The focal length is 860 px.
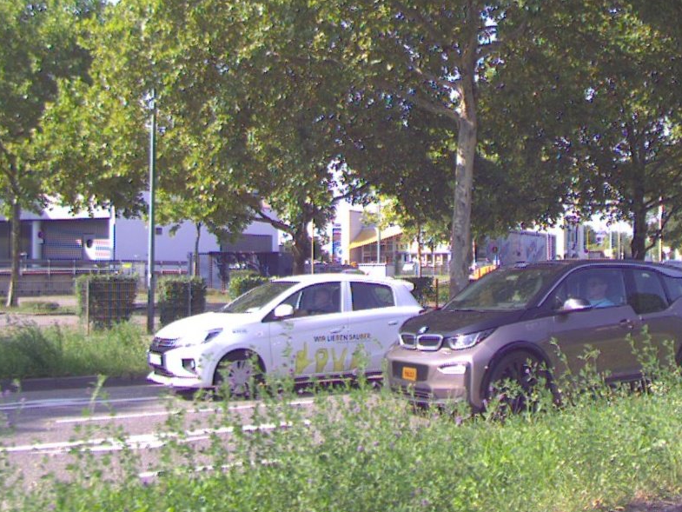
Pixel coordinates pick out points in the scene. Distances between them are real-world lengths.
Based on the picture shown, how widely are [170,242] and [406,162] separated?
51.0 metres

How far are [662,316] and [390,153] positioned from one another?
15689 mm

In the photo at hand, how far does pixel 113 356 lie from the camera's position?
1224 centimetres

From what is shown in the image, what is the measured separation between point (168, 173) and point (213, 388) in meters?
20.2

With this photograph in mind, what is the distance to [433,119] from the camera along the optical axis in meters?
25.1

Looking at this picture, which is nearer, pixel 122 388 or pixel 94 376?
pixel 122 388

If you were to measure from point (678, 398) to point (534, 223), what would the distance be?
82.4 feet

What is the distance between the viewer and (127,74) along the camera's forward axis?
16986 millimetres

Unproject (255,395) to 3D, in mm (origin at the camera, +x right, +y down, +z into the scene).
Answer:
(-978, 1557, 9977)

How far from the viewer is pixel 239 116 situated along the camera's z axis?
17484 mm

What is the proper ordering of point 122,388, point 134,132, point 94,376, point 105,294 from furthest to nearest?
point 134,132, point 105,294, point 94,376, point 122,388

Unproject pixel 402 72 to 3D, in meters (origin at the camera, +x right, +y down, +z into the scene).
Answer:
(1.50, -4.27, 20.67)

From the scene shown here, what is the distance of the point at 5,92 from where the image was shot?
29442 millimetres

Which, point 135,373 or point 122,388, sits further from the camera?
point 135,373

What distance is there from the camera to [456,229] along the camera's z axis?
17.2 metres

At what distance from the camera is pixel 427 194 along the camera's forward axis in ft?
82.9

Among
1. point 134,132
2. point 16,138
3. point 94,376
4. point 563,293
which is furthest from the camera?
point 16,138

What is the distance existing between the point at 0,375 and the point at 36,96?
2075cm

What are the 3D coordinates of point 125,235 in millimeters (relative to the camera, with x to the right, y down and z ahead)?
(-16839, -1595, 67613)

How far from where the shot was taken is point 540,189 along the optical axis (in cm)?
3053

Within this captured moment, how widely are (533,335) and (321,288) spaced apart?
12.4ft

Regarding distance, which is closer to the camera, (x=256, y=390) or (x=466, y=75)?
(x=256, y=390)

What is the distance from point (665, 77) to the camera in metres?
18.3
